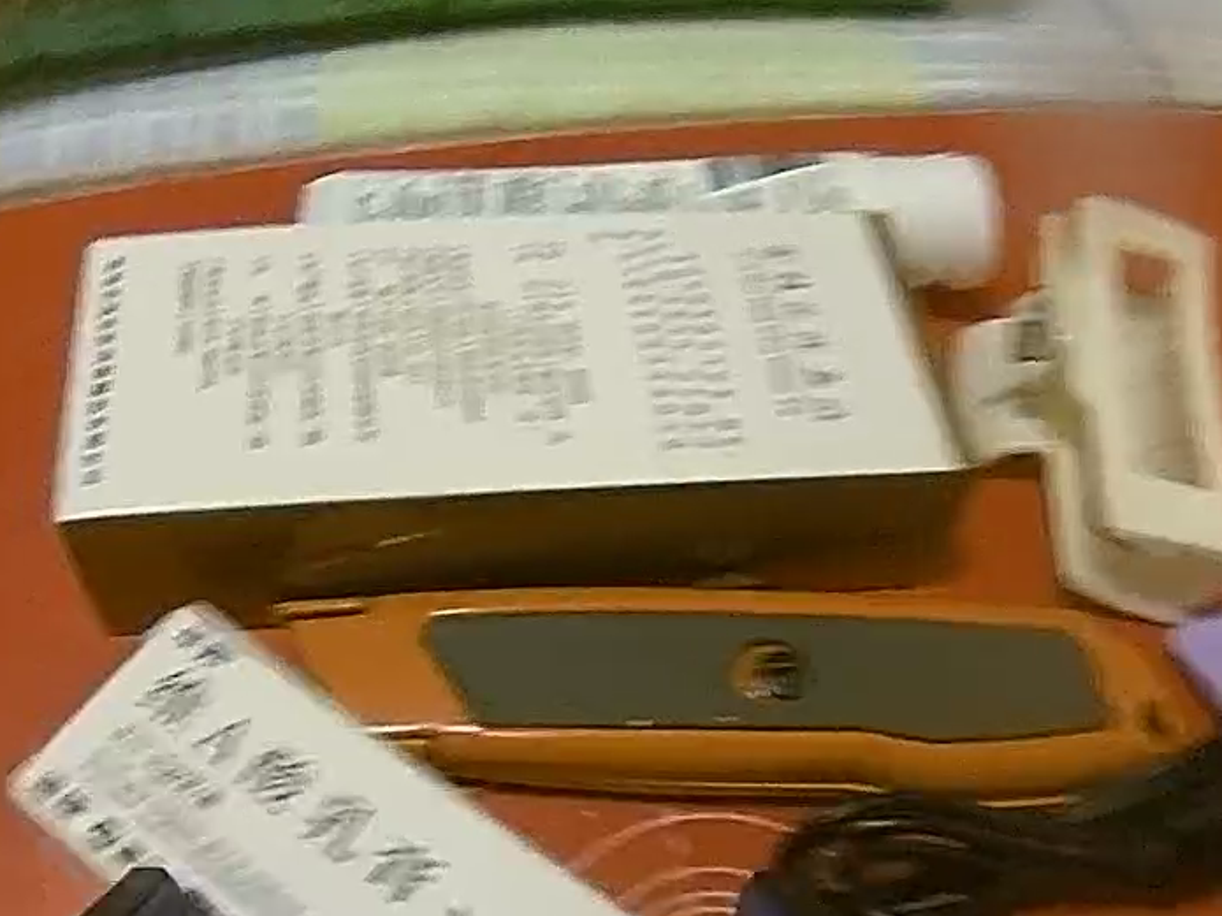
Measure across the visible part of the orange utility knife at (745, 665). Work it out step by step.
Physical size ≈ 3.1 cm
Edge pixels: (744, 795), (746, 591)
Size in pixels = √((746 - 744)² + (795 - 591)²) = 204 px
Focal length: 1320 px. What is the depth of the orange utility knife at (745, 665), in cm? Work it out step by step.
Depth = focal length × physical size / size in pixels = 1320 × 3.1 / 204 = 20.1 cm
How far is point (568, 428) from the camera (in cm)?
19.7
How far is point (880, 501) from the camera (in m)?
0.201
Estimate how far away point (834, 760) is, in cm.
19.1
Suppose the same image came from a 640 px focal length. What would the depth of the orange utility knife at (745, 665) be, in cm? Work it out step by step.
Depth = focal length × physical size / size in pixels = 640 × 3.1 / 204 = 9.7 cm
